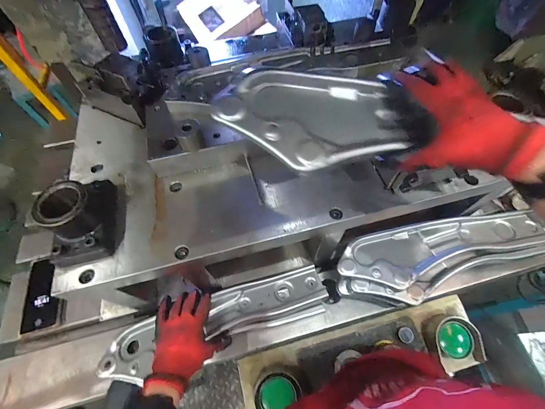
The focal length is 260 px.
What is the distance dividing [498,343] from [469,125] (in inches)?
59.05

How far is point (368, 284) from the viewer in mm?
497

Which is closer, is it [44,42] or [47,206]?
[47,206]

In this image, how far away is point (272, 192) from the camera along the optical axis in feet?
1.420

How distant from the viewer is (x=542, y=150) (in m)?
0.229

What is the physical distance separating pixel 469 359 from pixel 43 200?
0.813 metres

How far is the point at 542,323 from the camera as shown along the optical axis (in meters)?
1.211

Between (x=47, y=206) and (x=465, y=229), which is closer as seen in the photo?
(x=47, y=206)

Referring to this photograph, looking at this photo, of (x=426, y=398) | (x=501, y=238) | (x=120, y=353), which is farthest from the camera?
(x=501, y=238)

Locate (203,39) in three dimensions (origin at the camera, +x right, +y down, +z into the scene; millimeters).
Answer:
(-292, -697, 1101)

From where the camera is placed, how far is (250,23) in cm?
99.0

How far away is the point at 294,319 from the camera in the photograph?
53.4cm

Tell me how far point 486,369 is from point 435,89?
1.501 metres

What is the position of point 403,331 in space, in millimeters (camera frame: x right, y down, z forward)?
(268, 261, 535)

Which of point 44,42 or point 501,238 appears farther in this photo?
point 44,42

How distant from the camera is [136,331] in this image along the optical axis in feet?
1.671

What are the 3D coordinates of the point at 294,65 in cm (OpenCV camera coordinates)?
(4.2, -26.5, 49.8)

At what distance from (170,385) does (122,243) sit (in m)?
0.218

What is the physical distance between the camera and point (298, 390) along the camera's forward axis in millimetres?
485

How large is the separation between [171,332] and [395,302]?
407mm

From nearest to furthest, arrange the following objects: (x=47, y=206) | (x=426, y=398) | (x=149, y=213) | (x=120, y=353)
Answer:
(x=426, y=398), (x=47, y=206), (x=149, y=213), (x=120, y=353)

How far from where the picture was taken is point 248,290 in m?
0.543

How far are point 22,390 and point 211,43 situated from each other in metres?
1.178
